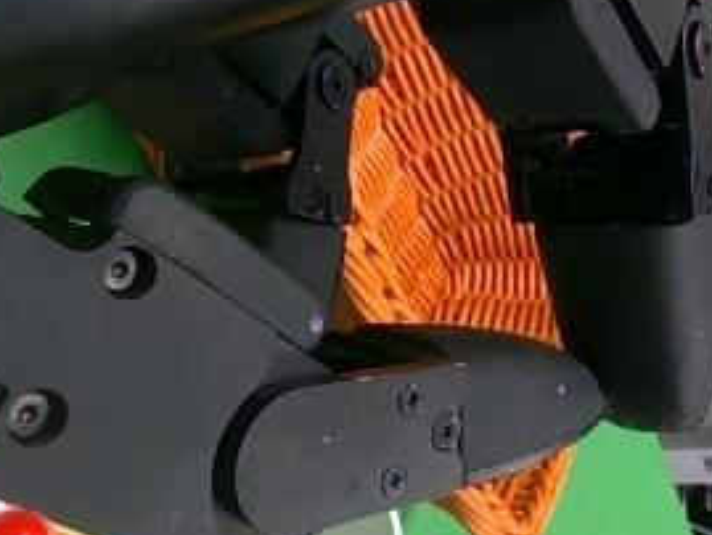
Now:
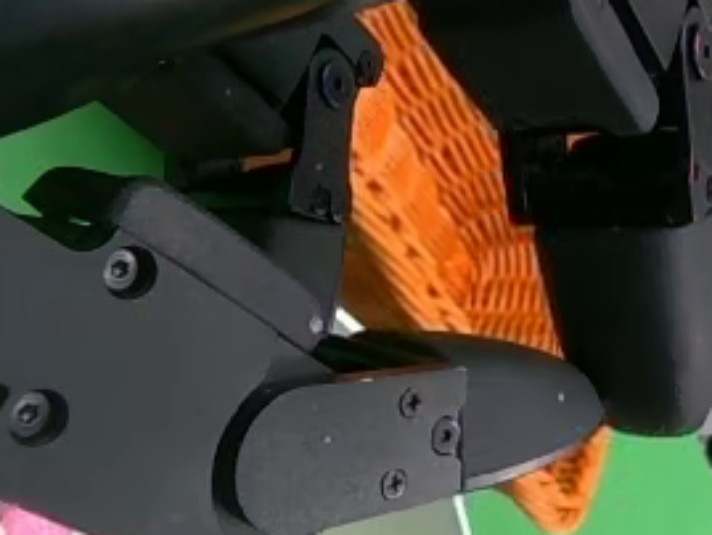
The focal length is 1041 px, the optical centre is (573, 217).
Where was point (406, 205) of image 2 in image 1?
[379, 214]
